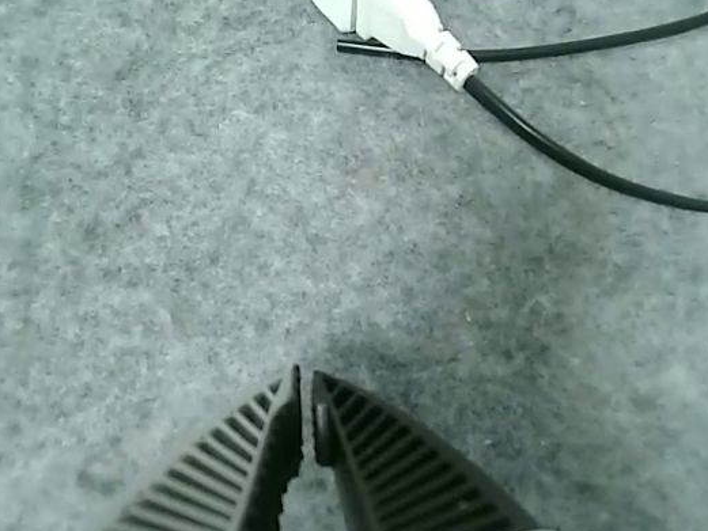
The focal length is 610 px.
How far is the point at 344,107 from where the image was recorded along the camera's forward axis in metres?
0.165

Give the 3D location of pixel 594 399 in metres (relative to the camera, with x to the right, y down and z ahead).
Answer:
(0.058, 0.032, 0.146)

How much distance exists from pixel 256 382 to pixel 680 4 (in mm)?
151

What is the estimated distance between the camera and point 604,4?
0.554 ft

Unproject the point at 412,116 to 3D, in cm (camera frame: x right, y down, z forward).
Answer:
(1.6, -4.0, 16.4)

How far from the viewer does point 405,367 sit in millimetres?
149

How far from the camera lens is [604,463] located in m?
0.143

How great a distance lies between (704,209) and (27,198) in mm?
173

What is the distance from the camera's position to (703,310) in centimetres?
15.1

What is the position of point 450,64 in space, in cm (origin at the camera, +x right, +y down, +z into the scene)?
(2.5, -5.1, 15.7)

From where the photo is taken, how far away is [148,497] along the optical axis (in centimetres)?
9.3

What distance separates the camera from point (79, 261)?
156 millimetres

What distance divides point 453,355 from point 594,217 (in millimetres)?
51

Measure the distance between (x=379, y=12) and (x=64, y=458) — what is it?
0.135m

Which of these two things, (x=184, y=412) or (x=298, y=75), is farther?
(x=298, y=75)

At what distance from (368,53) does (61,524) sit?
0.140 m

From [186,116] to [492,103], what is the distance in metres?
0.081

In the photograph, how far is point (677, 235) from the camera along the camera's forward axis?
0.155 metres

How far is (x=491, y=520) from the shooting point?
0.273ft
